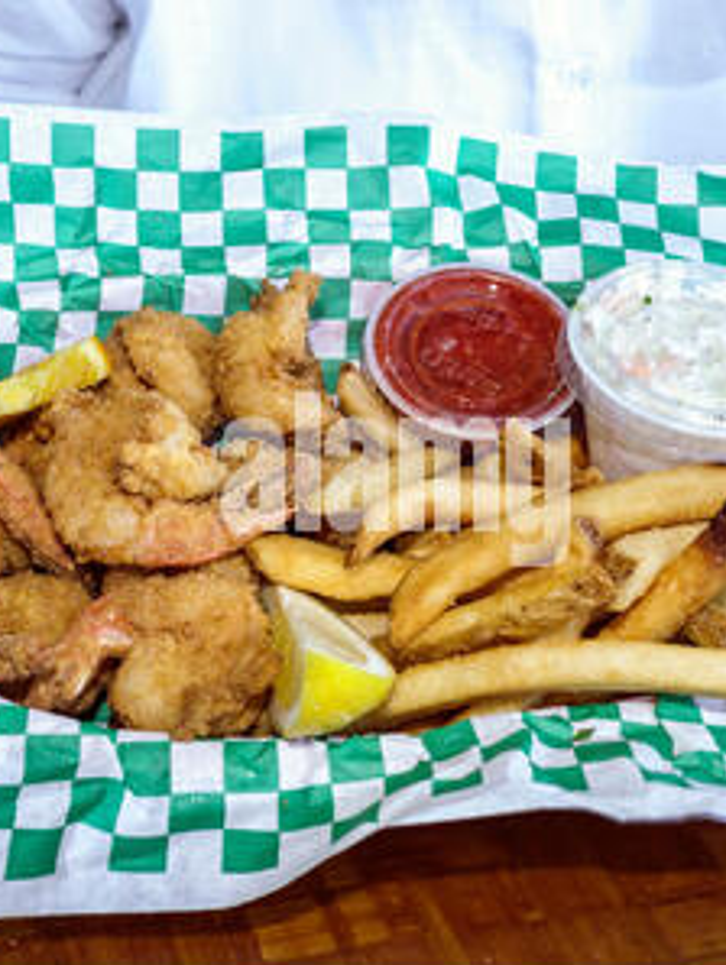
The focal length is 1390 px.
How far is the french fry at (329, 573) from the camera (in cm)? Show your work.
Endpoints: (245, 551), (403, 578)
Real size: about 4.0 cm
Size in the image = sqrt((403 - 245)^2 + (578 - 551)^2) = 160 px
Distance from the camera = focal length * real size / size in the image = 1390 * 4.0 / 160 = 34.8 cm
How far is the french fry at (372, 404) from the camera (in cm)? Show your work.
Endpoints: (338, 376), (401, 440)
Real size: about 2.5 cm
Size in the image = sqrt((401 - 338)^2 + (440 - 376)^2) = 90 px
Distance from the camera = focal length * real size / size in the image = 1390 * 2.5 / 90 = 38.6 cm
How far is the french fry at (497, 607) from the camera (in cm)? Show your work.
Endpoints: (402, 663), (597, 530)
Real size: about 5.5 cm
Size in the image = sqrt((597 - 402)^2 + (663 - 530)^2) = 236 px
Distance from the camera = focal length * real size / size in the image = 1390 * 5.5 / 236 = 32.4 cm
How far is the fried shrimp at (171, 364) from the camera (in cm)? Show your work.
Endpoints: (111, 332), (221, 422)
Real size: about 4.0 cm
Size in the image = sqrt((221 - 111)^2 + (422 - 332)^2) = 142 px
Distance from the camera = focal length * real size / size in the image = 1390 * 4.0 / 142 = 39.2 cm
